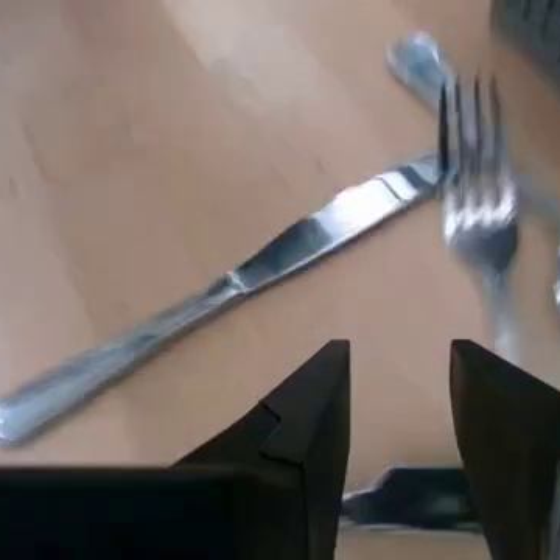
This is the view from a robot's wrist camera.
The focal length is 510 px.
Report the distance the fork at pixel <483, 203> lies ahead of the fingertips along the gripper's heading. Measure in millimeters. Just the number. 100
how far forward must the claw go to be level with the knife at pixel <218, 296>
Measure in millimeters. Just the number. 88
need to line the fingers up with the knife at pixel <218, 296>, which way, left or right? left
The fork at pixel <483, 203> right of the gripper? yes
How much should the hand move up or down, in its own frame, to line up with the fork at pixel <483, 203> in millimeters? Just the number. Count up as positive. 13
